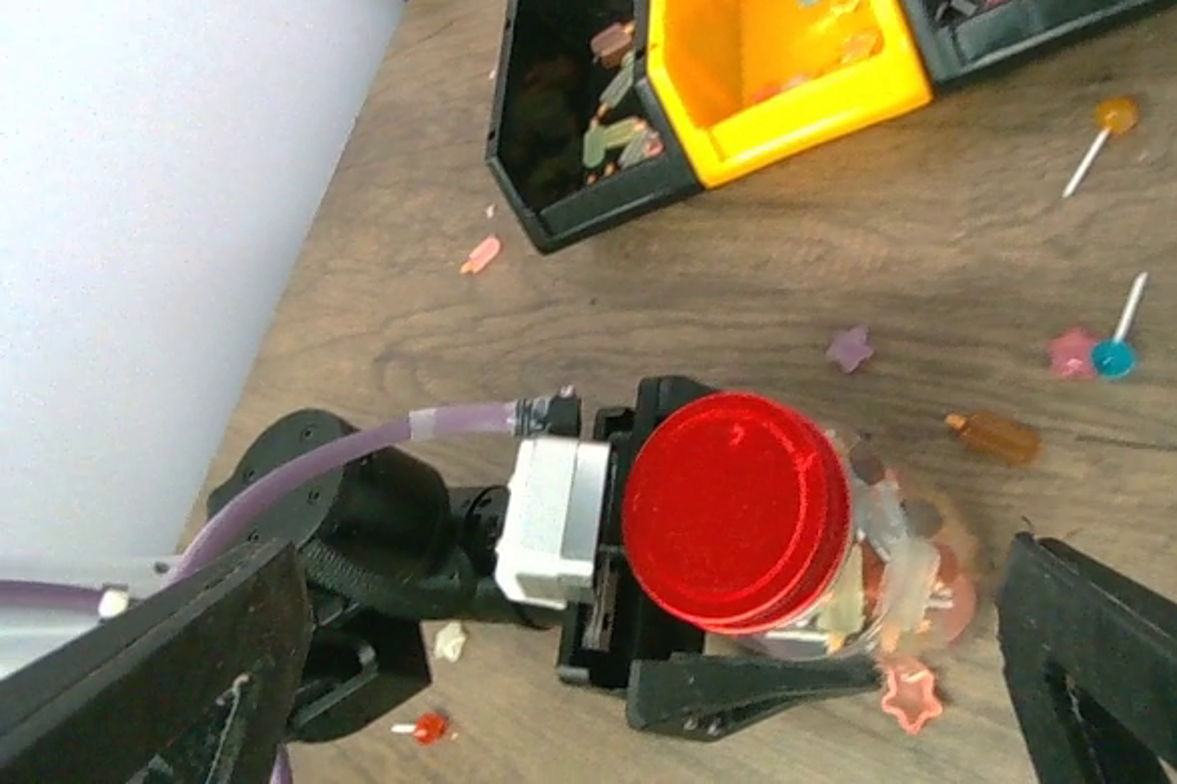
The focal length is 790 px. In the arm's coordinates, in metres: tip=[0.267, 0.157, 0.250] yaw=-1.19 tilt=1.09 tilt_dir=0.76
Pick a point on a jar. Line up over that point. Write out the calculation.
Jar: pixel (772, 534)
Going straight down, the gripper lands at: (1067, 696)
Error right in the image ≈ -0.036 m
Error up in the image ≈ 0.033 m
Image right, in the arm's axes = (cos(yaw), sin(yaw)) = (cos(-1.19), sin(-1.19)) = (0.372, -0.928)
Image up, in the arm's axes = (-sin(yaw), cos(yaw)) = (0.928, 0.372)
Move = error right × image right + error up × image up = -0.036 × (0.372, -0.928) + 0.033 × (0.928, 0.372) = (0.017, 0.046) m
Target = tip + move = (0.267, 0.157) + (0.017, 0.046) = (0.284, 0.203) m
Length of the move = √(0.017² + 0.046²) = 0.049 m
Already lined up (within 0.02 m)? 0.049 ≥ 0.02, so no
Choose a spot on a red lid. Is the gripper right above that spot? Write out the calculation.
Red lid: pixel (736, 494)
Going straight down, the gripper lands at: (1067, 696)
Error right in the image ≈ -0.046 m
Error up in the image ≈ 0.044 m
Image right, in the arm's axes = (cos(yaw), sin(yaw)) = (cos(-1.19), sin(-1.19)) = (0.372, -0.928)
Image up, in the arm's axes = (-sin(yaw), cos(yaw)) = (0.928, 0.372)
Move = error right × image right + error up × image up = -0.046 × (0.372, -0.928) + 0.044 × (0.928, 0.372) = (0.024, 0.059) m
Target = tip + move = (0.267, 0.157) + (0.024, 0.059) = (0.291, 0.216) m
Length of the move = √(0.024² + 0.059²) = 0.064 m
Lined up (within 0.02 m)? 0.064 ≥ 0.02, so no
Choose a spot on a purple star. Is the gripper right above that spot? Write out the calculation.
Purple star: pixel (849, 351)
Going straight down, the gripper lands at: (1067, 696)
Error right in the image ≈ -0.056 m
Error up in the image ≈ 0.143 m
Image right, in the arm's axes = (cos(yaw), sin(yaw)) = (cos(-1.19), sin(-1.19)) = (0.372, -0.928)
Image up, in the arm's axes = (-sin(yaw), cos(yaw)) = (0.928, 0.372)
Move = error right × image right + error up × image up = -0.056 × (0.372, -0.928) + 0.143 × (0.928, 0.372) = (0.112, 0.105) m
Target = tip + move = (0.267, 0.157) + (0.112, 0.105) = (0.379, 0.262) m
Length of the move = √(0.112² + 0.105²) = 0.154 m
Lined up (within 0.02 m)? 0.154 ≥ 0.02, so no
